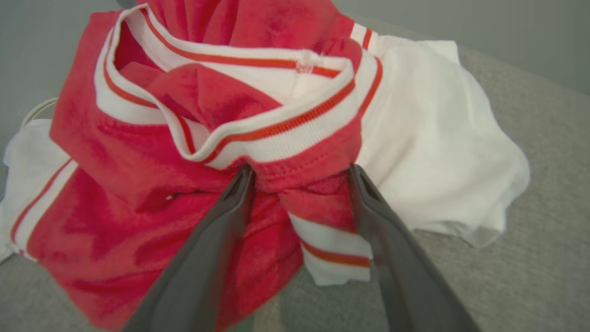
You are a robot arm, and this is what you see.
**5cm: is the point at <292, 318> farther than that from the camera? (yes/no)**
yes

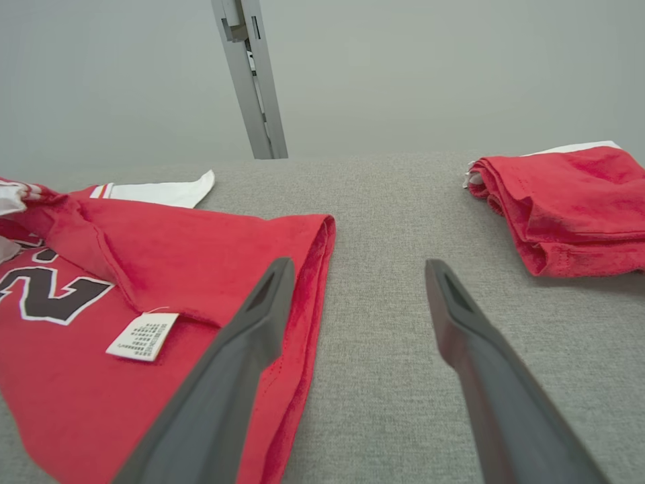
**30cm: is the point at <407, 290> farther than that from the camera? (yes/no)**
no

